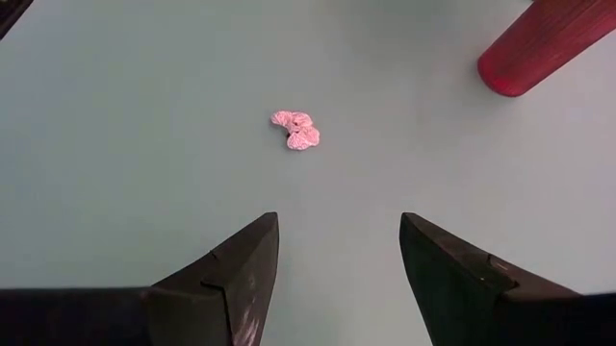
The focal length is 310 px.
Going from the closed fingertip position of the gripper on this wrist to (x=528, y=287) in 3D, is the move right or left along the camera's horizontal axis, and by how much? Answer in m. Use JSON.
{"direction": "right", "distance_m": 0.031}

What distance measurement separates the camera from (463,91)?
0.874 feet

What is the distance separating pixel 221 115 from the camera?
0.22 meters

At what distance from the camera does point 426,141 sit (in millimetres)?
243

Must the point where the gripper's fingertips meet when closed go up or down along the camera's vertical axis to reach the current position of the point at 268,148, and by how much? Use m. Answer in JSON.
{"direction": "up", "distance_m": 0.037}

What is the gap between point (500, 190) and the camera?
23.8 centimetres

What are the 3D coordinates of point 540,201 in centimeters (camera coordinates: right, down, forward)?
(17.8, 2.1, 24.1)

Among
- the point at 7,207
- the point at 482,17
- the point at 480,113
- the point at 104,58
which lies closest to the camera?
the point at 7,207

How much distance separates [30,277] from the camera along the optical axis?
6.68 inches

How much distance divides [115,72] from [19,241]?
12.3 centimetres

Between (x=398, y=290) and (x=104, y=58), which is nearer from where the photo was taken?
(x=398, y=290)

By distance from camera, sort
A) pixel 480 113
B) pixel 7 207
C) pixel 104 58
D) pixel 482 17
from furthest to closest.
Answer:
pixel 482 17 > pixel 480 113 > pixel 104 58 > pixel 7 207

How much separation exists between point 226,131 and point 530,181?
239mm

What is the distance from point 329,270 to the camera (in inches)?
7.78

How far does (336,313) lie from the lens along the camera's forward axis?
18.9 centimetres

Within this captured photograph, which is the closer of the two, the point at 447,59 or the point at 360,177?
the point at 360,177

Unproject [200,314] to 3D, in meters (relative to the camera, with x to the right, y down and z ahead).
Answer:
(-0.018, 0.022, 0.048)

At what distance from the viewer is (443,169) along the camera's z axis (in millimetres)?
237

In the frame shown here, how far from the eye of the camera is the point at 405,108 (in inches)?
9.86

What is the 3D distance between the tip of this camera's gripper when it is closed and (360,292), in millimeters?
105

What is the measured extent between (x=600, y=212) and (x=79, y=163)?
38.3cm

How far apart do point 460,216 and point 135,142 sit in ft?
0.76

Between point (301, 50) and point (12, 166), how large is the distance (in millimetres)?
210

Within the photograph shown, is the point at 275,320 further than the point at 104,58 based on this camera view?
No

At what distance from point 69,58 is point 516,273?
0.933ft

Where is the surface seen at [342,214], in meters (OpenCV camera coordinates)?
(0.020, 0.028, 0.212)

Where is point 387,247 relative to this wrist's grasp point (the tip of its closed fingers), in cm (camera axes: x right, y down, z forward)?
(3.9, 3.1, 10.0)
